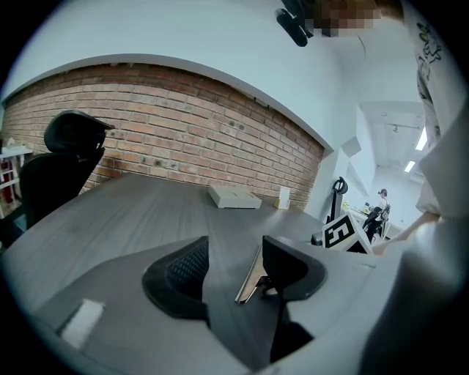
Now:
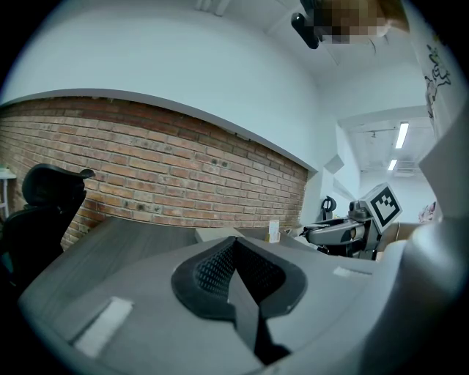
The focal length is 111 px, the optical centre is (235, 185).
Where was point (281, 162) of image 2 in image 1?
[297, 134]
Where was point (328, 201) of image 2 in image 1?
[340, 182]
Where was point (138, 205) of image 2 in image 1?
[156, 161]
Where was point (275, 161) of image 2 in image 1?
[292, 132]
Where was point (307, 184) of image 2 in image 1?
[321, 162]
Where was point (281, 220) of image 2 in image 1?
[292, 192]
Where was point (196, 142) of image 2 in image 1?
[215, 103]
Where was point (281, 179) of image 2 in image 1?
[296, 152]
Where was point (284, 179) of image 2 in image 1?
[299, 152]
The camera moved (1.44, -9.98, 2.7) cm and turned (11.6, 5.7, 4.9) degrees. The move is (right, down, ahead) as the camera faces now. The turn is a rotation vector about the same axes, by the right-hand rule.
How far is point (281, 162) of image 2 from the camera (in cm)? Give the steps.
In image 1: (297, 134)
Lens distortion: too large to triangulate
Estimated depth ≈ 96.4 cm
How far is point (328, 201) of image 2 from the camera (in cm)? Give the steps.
In image 1: (340, 182)
Lens distortion: too large to triangulate
Estimated depth ≈ 100.2 cm
